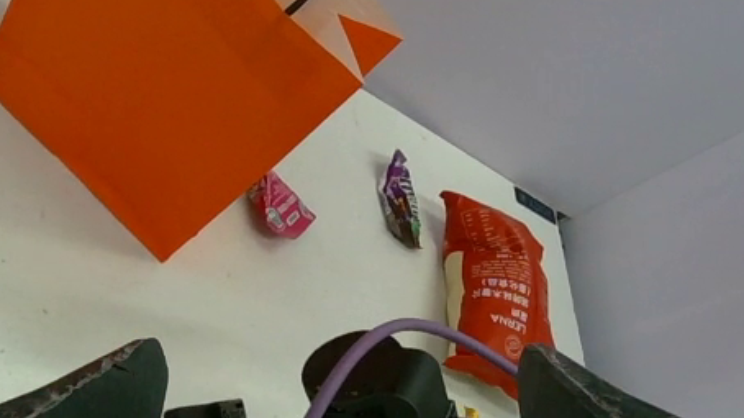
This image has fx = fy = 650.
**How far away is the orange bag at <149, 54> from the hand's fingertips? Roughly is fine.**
352 millimetres.

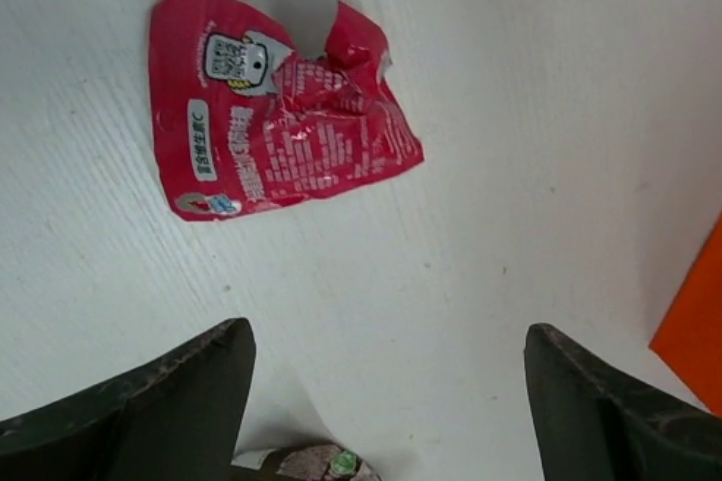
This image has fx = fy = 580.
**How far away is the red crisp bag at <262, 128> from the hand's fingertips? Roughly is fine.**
87 millimetres.

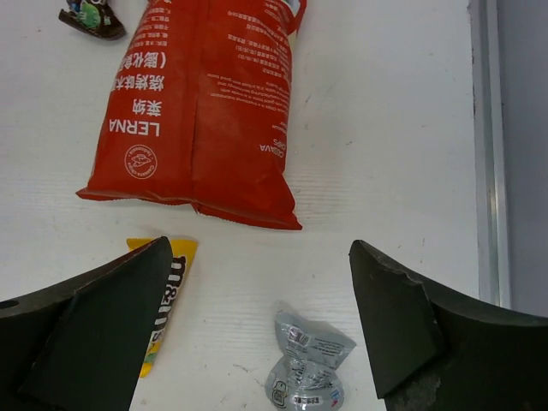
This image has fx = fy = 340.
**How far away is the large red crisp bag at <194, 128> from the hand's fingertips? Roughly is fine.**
133 millimetres.

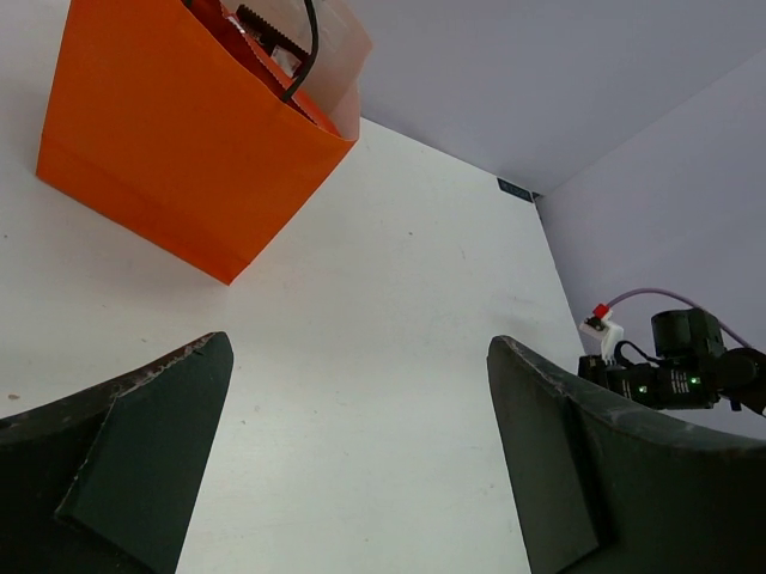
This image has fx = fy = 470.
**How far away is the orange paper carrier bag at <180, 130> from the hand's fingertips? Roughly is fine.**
280 millimetres.

